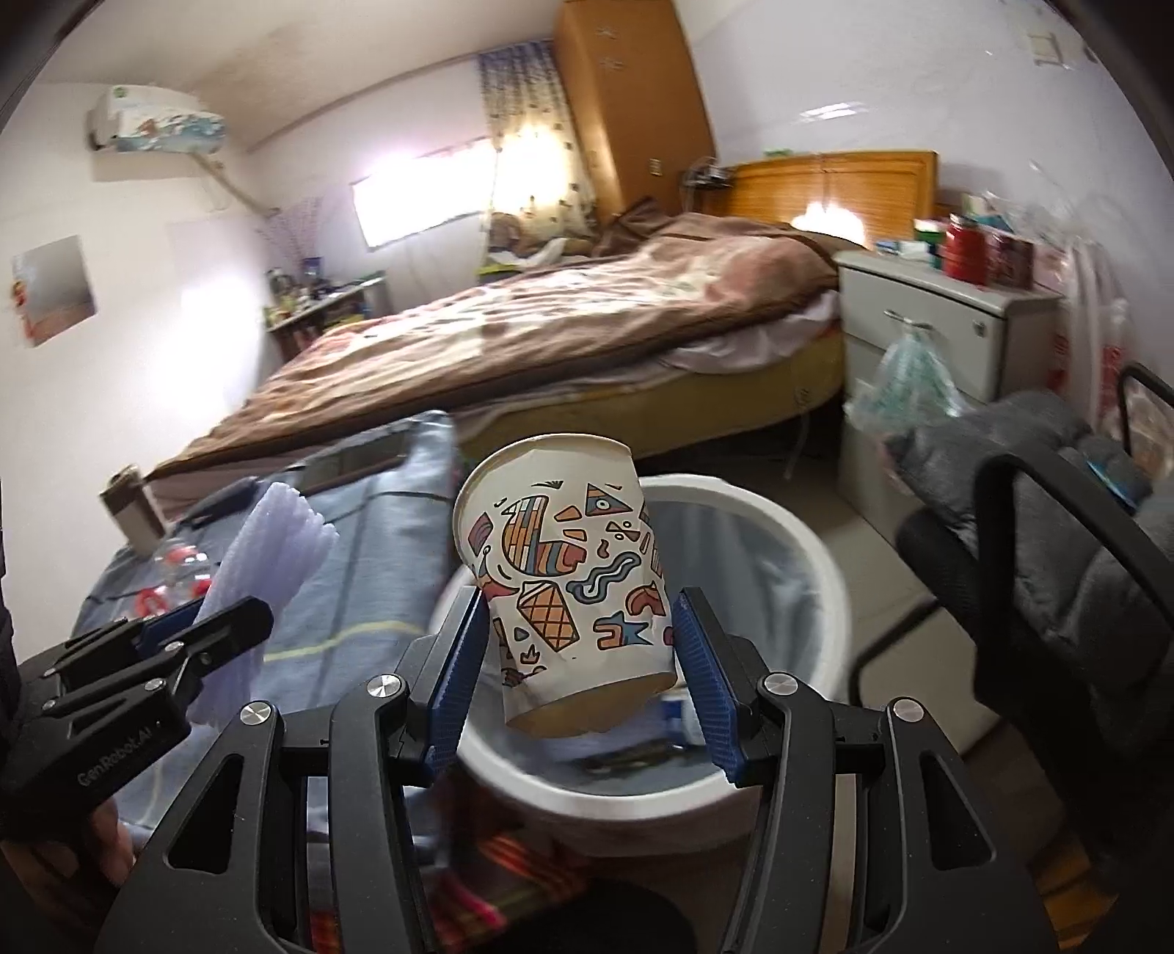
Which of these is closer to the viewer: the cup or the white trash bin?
The cup.
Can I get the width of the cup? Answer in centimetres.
4.8 centimetres.
